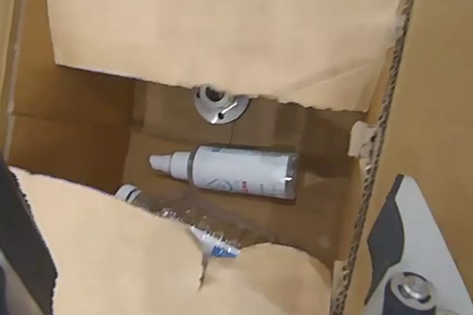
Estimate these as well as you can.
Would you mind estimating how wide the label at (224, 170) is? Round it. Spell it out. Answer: four centimetres
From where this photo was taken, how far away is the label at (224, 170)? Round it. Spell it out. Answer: thirty-three centimetres
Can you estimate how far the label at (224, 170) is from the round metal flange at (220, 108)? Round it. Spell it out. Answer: six centimetres
